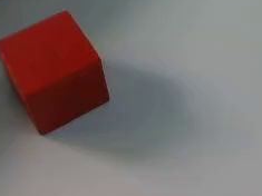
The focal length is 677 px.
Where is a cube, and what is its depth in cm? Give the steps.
Pixel: (52, 71)
Edge pixels: (32, 25), (78, 117)
Apparent span = sqrt((78 - 32)^2 + (117 - 25)^2) = 103 px
Real span ≈ 6.8 cm
Depth = focal length * real span / apparent span = 677 * 6.8 / 103 = 44.7 cm
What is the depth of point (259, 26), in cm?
49.9
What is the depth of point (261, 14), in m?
0.506
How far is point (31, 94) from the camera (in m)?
0.404
